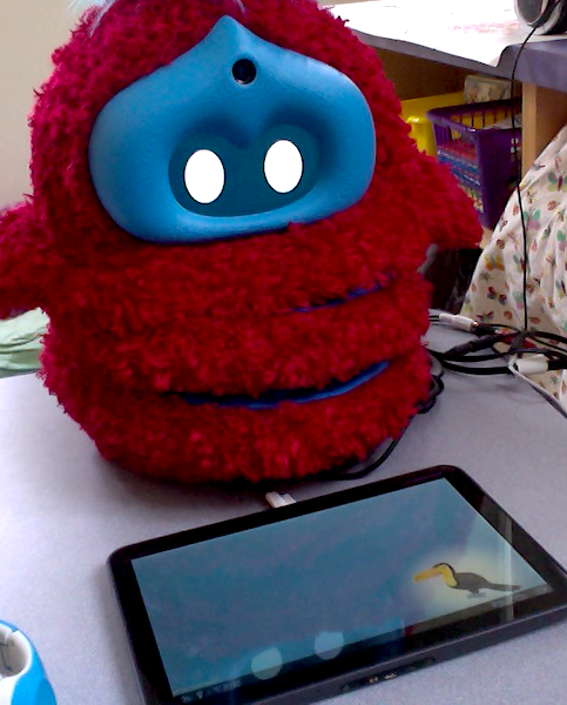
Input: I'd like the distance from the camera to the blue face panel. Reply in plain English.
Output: Approximately 871 mm.
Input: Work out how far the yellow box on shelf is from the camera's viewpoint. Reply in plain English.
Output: Its depth is about 1607 mm.
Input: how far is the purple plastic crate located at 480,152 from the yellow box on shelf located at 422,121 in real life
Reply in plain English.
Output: I get 205 mm.
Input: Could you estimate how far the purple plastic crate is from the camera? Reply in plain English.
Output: It's about 1417 mm away.
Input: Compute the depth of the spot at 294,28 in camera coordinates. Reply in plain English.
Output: The camera is 878 mm from the spot at 294,28.
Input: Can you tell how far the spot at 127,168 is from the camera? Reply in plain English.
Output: About 857 mm from the camera.
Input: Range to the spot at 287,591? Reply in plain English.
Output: 840 mm or so.
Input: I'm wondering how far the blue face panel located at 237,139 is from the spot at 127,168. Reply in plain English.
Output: Close to 76 mm.
